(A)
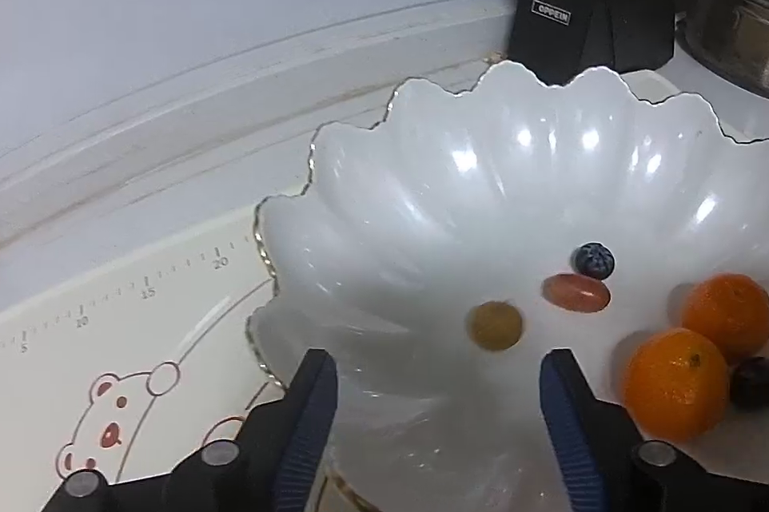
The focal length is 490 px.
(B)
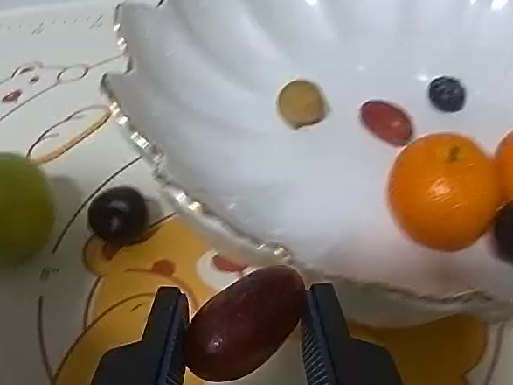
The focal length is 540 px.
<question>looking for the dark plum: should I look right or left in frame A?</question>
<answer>Right</answer>
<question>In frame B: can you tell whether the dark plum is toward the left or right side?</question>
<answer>Left</answer>
